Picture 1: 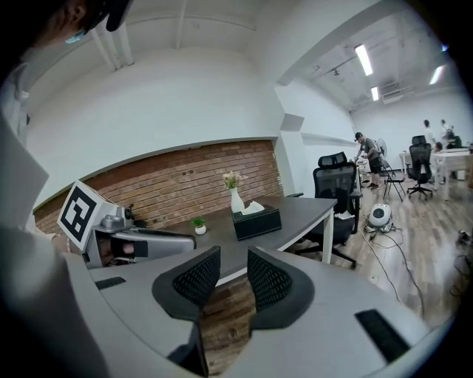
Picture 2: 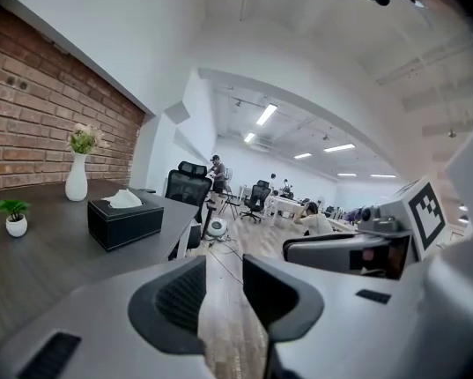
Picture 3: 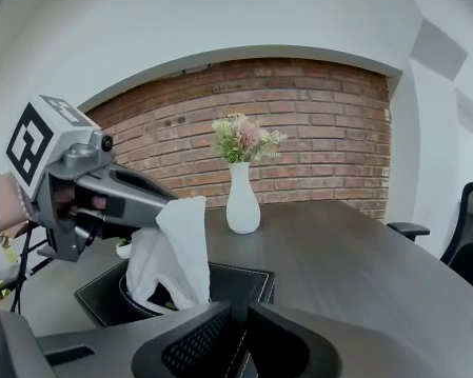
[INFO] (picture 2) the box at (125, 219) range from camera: 26.3 cm
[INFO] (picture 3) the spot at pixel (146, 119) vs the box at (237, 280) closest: The box at (237, 280)
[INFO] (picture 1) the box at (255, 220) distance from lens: 45.2 cm
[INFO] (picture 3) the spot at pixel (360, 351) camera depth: 2.9 cm
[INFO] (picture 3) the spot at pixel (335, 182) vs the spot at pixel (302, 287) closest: The spot at pixel (302, 287)
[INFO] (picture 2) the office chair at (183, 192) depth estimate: 140.7 cm
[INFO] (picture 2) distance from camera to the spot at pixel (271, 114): 314.4 cm
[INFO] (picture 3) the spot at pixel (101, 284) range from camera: 13.1 cm
